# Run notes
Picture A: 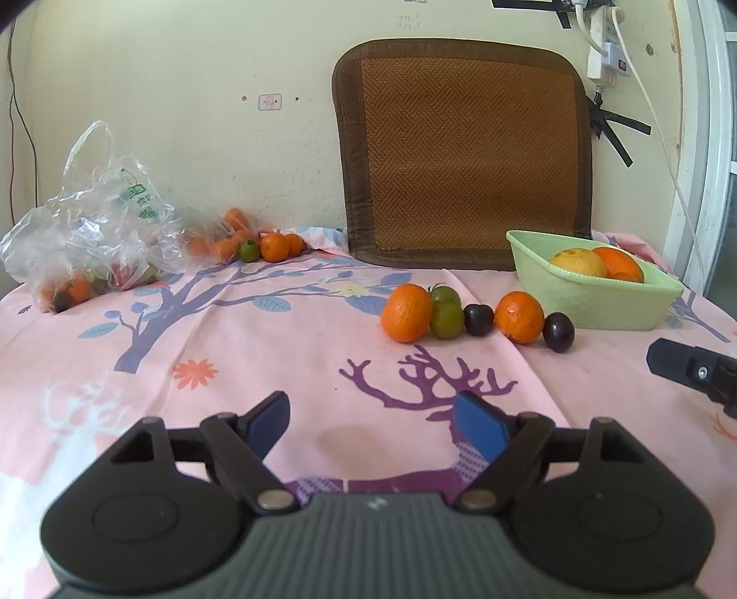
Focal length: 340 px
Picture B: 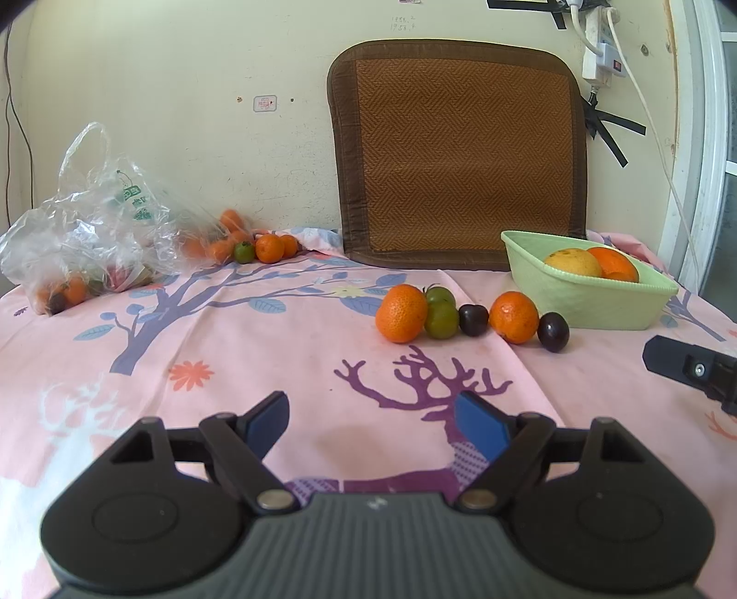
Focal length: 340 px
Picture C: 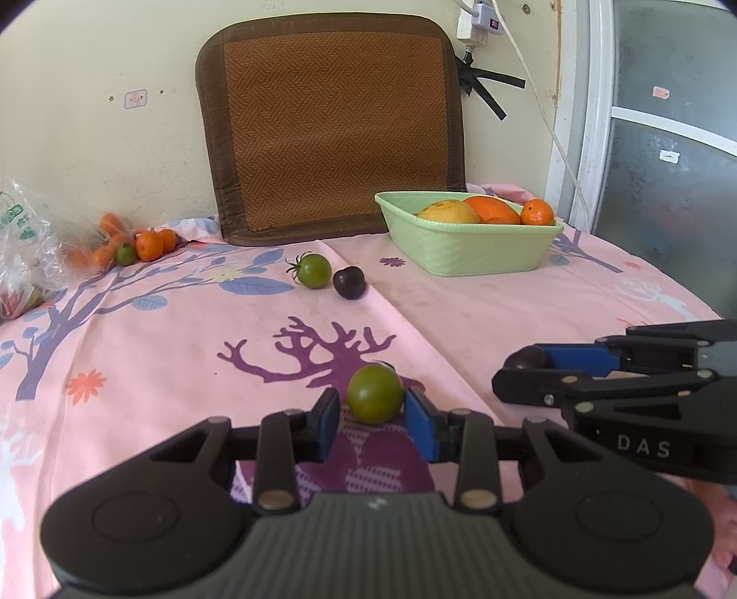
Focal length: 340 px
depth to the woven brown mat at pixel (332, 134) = 431 millimeters
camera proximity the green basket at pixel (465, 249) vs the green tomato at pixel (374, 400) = the green tomato
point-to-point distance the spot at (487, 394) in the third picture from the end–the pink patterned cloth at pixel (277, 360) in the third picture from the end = 138 millimeters
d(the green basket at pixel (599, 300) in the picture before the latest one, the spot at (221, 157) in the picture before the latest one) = 507 millimeters
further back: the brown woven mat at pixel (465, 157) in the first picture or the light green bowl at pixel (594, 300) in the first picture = the brown woven mat
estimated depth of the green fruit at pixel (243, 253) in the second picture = 410 millimeters
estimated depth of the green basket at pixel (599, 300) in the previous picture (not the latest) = 253 millimeters
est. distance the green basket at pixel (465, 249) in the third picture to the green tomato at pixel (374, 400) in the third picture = 189 millimeters
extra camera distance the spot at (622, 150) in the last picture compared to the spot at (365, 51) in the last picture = 85 millimeters
